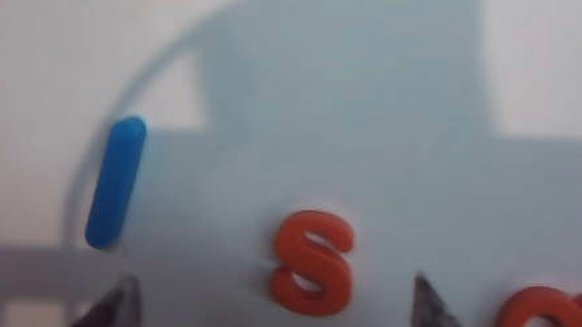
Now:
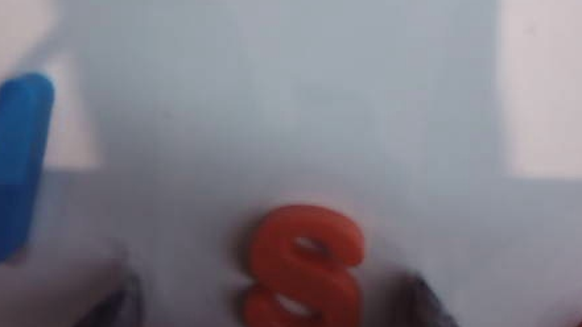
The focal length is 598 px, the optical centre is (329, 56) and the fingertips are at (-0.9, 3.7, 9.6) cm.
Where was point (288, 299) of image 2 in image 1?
[302, 278]
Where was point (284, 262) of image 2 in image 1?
[298, 251]
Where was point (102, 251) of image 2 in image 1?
[172, 243]
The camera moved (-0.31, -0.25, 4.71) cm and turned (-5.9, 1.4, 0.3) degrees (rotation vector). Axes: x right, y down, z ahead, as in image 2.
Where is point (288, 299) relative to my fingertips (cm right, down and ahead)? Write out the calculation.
Same point in image 1: (302, 278)
Lens distortion: small
Without the rotation = (302, 278) rotated by (5.9, -1.4, -0.3) degrees = (289, 211)
Disparity in y = 211 - 299 = -88 px
Pixels from centre = 211 - 56 = 155 px
Depth = (focal length × move down - pixels from centre × move ahead) / disparity = (598 × (-0.25) - 155 × 4.71) / (-88) = (-149.5 - 730.05) / (-88) = -879.55 / (-88) = 10.0 cm
Right of the camera = (x - centre x) × depth / focal length = (288 - 329) × 10.0 / 598 = -0.7 cm
Down from the camera = (y - centre y) × depth / focal length = (299 - 56) × 10.0 / 598 = 4.1 cm
From the fingertips = (right, down, depth) - fingertips = (-0.7, 4.1, 10.0) - (-0.9, 3.7, 9.6) = (0.2, 0.4, 0.4) cm
Between the fingers? yes
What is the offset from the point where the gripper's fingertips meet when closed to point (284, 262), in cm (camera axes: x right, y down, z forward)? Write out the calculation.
Same point in image 1: (298, 251)
Lens distortion: small
Without the rotation = (298, 251) rotated by (5.9, -1.4, -0.3) degrees = (285, 185)
Disparity in y = 185 - 262 = -77 px
Pixels from centre = 185 - 56 = 129 px
Depth = (focal length × move down - pixels from centre × move ahead) / disparity = (598 × (-0.25) - 129 × 4.71) / (-77) = (-149.5 - 607.59) / (-77) = -757.09 / (-77) = 9.8 cm
Right of the camera = (x - centre x) × depth / focal length = (284 - 329) × 9.8 / 598 = -0.7 cm
Down from the camera = (y - centre y) × depth / focal length = (262 - 56) × 9.8 / 598 = 3.4 cm
From the fingertips = (right, down, depth) - fingertips = (-0.7, 3.4, 9.8) - (-0.9, 3.7, 9.6) = (0.2, -0.3, 0.2) cm
Between the fingers? yes
